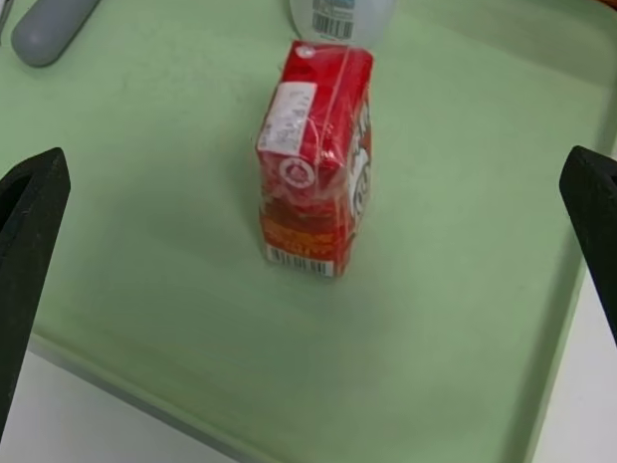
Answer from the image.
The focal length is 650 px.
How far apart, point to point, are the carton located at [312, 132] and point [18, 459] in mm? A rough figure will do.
about 166 mm
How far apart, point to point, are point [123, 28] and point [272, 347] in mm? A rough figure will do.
about 178 mm
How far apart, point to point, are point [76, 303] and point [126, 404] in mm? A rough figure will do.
about 47 mm
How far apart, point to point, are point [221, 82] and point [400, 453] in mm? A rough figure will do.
about 183 mm
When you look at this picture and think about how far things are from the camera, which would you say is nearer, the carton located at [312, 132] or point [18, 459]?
the carton located at [312, 132]
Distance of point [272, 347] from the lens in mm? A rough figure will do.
about 261 mm
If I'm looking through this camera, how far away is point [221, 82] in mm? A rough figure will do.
about 308 mm
